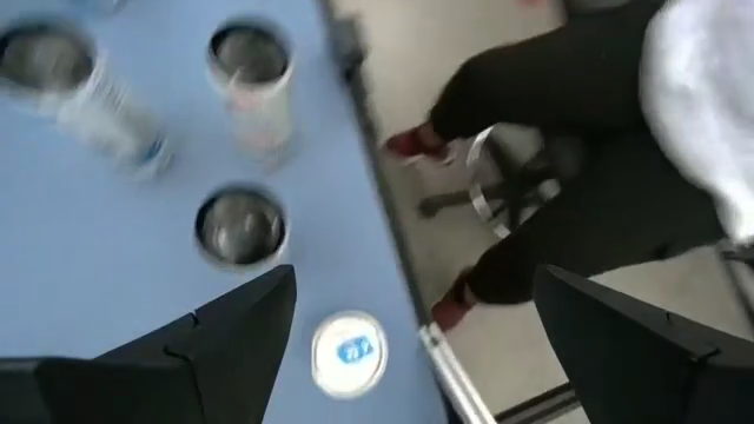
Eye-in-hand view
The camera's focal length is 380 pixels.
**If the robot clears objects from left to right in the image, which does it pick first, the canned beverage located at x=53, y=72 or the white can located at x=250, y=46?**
The canned beverage

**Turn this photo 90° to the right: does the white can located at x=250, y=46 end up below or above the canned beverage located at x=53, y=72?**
Below

